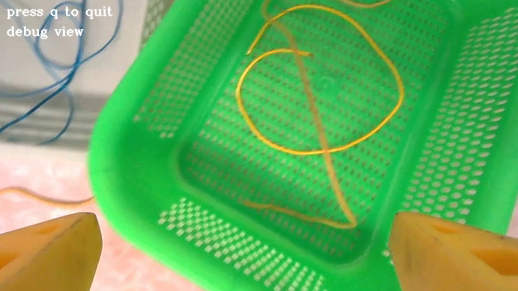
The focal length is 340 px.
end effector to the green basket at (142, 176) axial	5.3 inches.
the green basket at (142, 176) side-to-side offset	Left by 3.0 inches.
